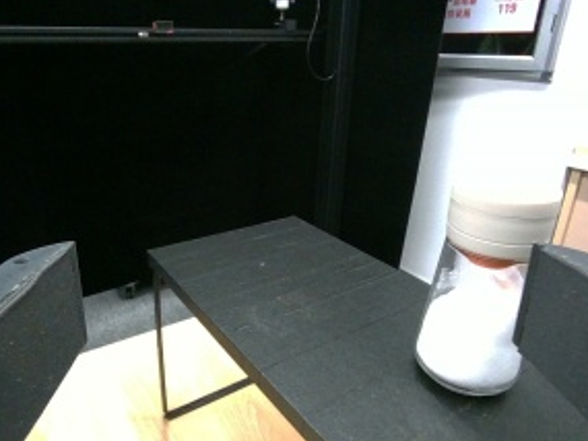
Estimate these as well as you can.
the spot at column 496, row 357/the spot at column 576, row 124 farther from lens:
the spot at column 576, row 124
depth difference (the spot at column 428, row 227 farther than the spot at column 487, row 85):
0.28 m
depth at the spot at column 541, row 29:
1.29 m
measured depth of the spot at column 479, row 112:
1.52 m
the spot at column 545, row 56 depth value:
1.30 m
